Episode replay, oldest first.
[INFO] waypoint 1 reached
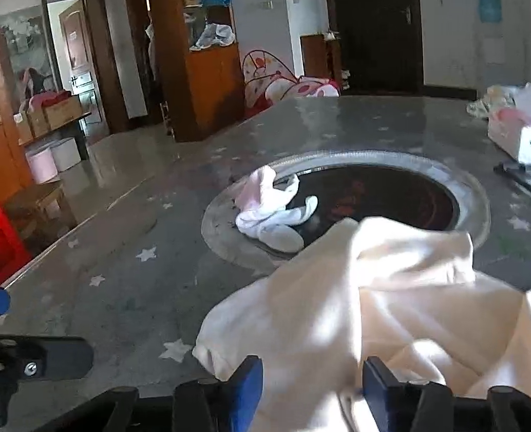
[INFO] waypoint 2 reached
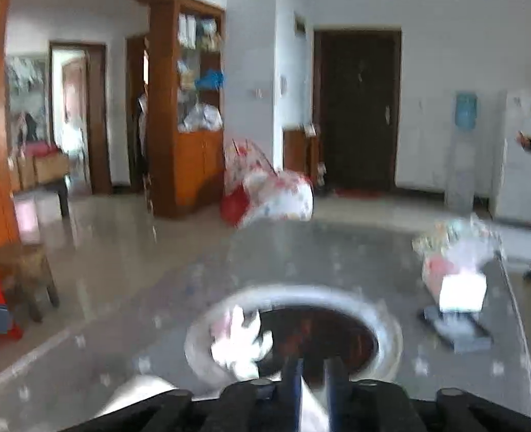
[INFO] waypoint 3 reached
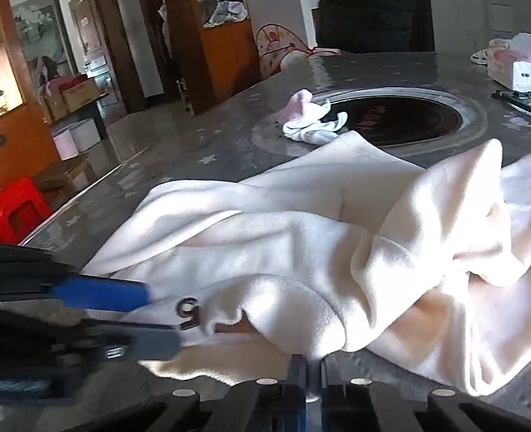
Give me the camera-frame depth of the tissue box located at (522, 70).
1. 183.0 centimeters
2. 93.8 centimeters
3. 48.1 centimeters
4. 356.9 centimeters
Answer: 3
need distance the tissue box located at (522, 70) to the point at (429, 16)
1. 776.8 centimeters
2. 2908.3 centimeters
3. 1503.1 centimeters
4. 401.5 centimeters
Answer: 4
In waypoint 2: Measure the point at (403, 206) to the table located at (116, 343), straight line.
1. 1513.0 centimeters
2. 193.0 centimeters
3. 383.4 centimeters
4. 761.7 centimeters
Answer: 3
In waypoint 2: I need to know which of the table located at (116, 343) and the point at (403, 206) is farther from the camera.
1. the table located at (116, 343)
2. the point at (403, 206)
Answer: 2
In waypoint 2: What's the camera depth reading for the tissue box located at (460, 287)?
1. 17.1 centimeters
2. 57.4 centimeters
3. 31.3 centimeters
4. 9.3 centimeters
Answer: 2
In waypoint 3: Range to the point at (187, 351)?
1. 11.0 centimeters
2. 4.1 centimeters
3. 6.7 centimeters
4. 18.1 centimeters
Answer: 4
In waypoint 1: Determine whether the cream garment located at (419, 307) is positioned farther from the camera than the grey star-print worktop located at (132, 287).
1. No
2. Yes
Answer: 1
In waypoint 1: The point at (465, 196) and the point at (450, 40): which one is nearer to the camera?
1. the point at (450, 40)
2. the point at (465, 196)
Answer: 2
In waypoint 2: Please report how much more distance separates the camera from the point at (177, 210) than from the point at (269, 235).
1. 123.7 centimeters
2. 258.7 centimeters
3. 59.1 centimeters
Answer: 2
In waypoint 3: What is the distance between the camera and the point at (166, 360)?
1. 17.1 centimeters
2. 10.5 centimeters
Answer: 1
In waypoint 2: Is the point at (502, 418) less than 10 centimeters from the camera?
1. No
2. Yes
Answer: 2
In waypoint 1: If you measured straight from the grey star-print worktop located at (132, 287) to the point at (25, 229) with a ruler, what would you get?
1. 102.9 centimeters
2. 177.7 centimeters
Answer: 2
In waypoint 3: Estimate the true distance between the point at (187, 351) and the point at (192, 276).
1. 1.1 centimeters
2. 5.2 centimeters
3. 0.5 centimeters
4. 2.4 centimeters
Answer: 2
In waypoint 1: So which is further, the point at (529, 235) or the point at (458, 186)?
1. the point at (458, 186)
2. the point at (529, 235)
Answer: 1
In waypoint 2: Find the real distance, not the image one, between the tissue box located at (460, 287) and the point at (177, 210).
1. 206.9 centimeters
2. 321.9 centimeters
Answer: 2
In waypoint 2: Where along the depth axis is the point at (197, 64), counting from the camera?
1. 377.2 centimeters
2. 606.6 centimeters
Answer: 1
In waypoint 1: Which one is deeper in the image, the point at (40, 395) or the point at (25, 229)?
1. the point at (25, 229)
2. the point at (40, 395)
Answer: 1
